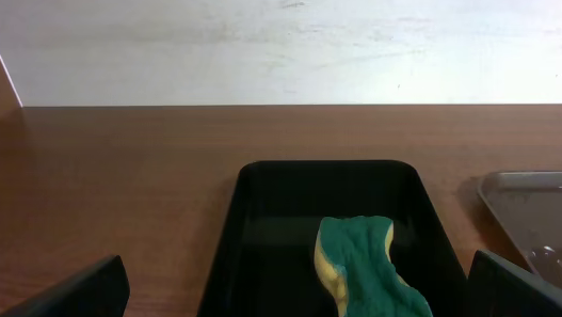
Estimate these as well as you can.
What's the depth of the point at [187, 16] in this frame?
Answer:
57.3 cm.
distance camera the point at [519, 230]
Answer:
33.0 cm.
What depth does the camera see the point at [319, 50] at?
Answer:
58.0 cm.
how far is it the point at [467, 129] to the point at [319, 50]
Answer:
27.1 cm.
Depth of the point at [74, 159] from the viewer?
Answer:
50.4 cm.
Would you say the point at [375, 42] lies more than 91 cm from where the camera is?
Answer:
No.
